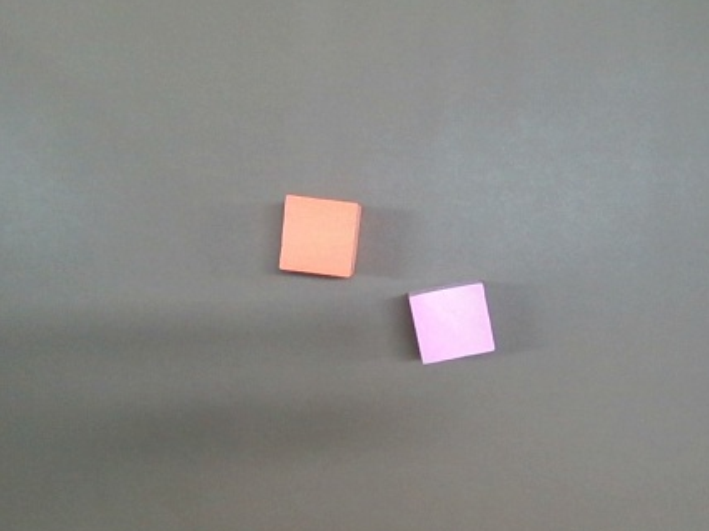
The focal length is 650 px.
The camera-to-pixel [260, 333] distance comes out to 61.1 cm.
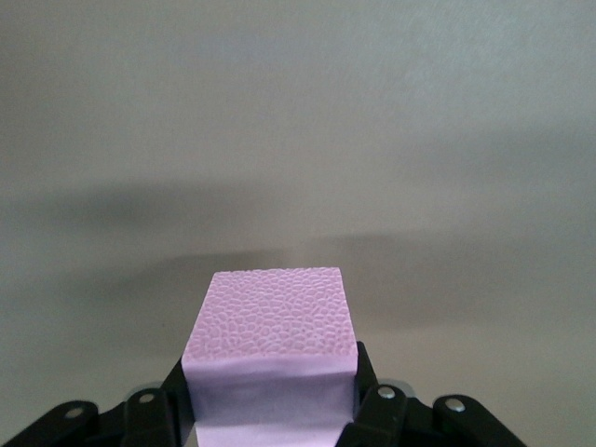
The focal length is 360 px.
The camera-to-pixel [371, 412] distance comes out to 10.3 cm.
